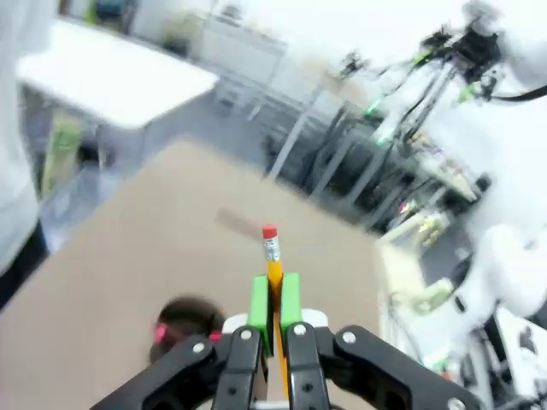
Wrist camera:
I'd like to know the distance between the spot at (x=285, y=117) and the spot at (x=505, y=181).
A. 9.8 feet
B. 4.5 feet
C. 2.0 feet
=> A
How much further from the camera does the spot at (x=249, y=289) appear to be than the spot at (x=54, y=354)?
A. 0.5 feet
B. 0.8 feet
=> B
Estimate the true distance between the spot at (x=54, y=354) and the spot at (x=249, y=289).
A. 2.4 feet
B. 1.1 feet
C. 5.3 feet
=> B
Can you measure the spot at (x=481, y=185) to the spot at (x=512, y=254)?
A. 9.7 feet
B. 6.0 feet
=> A
